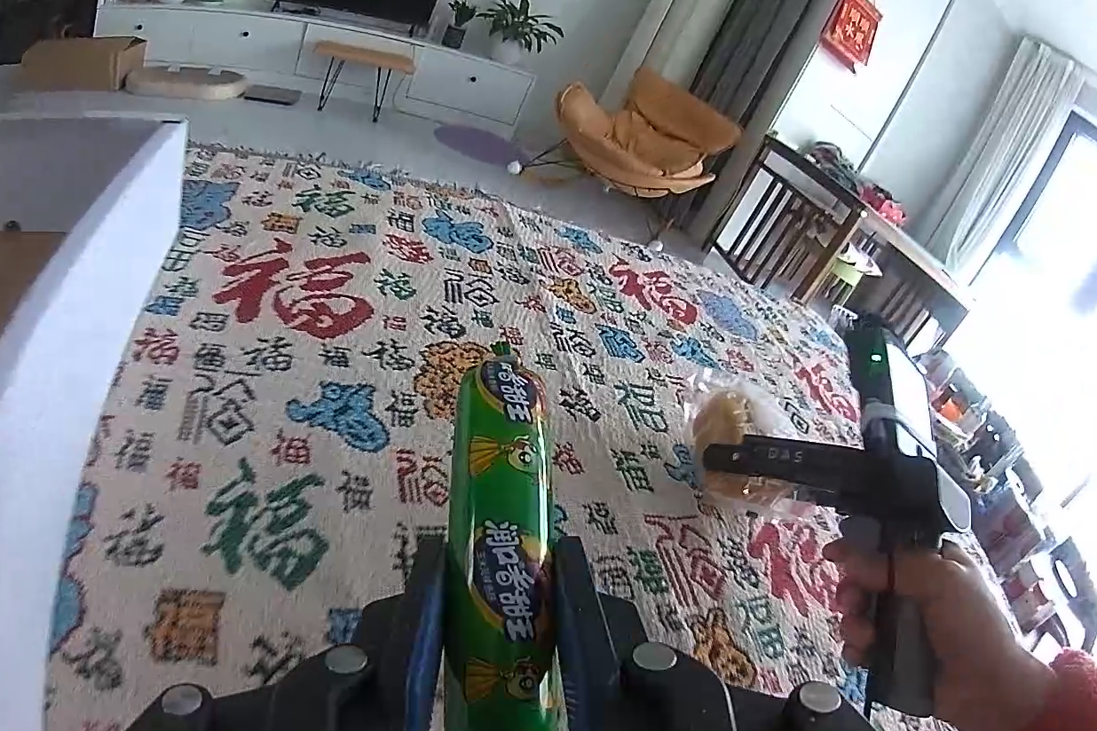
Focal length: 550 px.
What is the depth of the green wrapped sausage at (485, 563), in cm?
10.7
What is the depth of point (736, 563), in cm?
35.3
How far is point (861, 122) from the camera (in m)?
2.161
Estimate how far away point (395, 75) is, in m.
2.328
